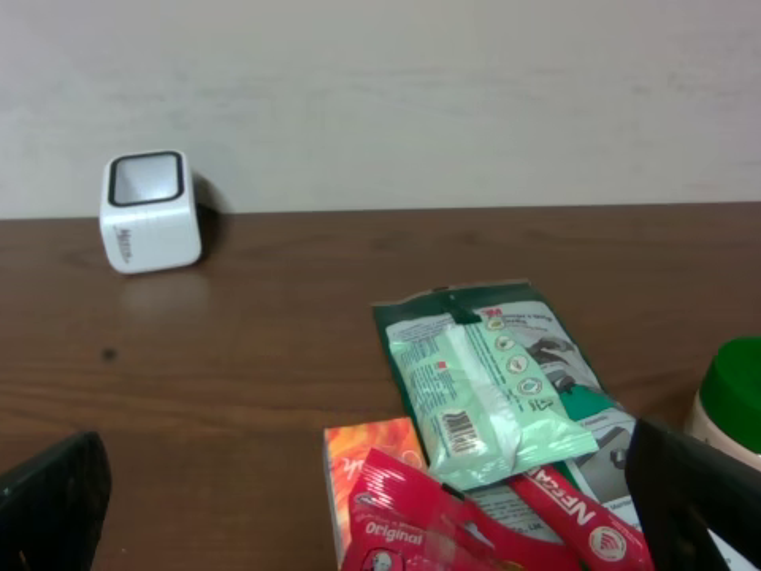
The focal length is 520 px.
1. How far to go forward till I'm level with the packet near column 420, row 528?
85 mm
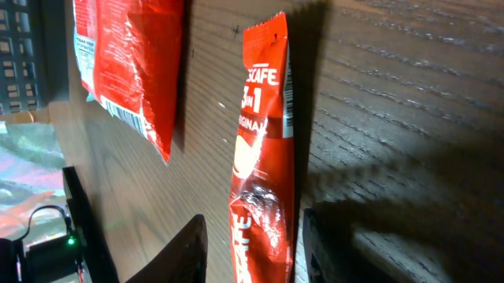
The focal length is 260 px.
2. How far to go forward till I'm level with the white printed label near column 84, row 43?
104 mm
